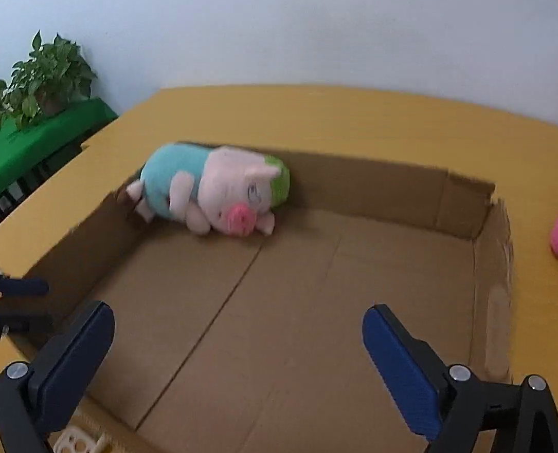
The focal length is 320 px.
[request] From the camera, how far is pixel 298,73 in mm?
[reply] Approximately 799 millimeters.
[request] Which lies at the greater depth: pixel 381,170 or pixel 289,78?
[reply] Pixel 289,78.
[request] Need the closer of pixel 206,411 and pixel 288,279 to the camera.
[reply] Pixel 206,411.
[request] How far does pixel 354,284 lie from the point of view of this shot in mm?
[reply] Approximately 322 millimeters.
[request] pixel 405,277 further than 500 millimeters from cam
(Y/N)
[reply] N.
